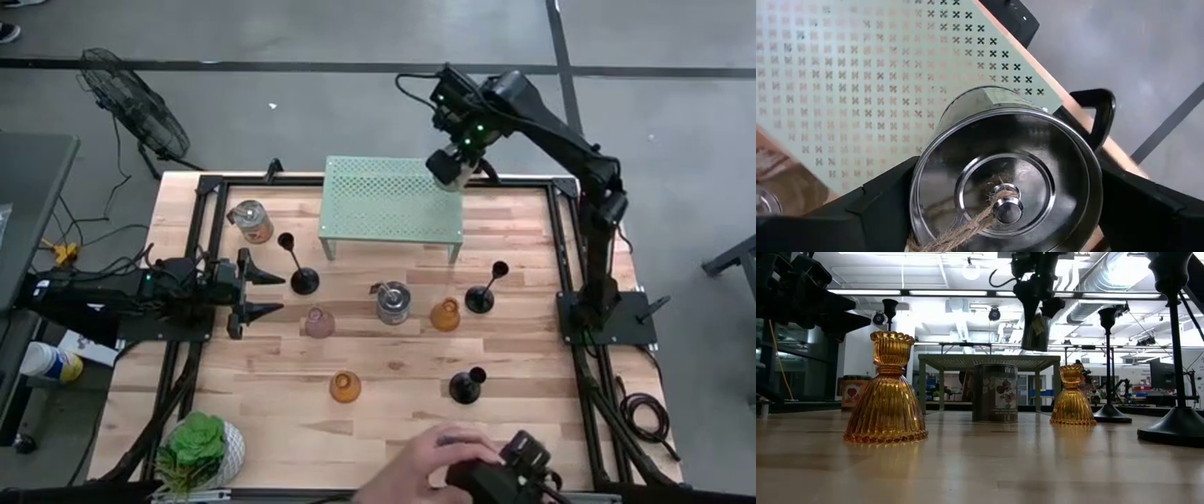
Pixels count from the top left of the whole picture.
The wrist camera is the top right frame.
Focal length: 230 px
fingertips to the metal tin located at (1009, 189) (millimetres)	26
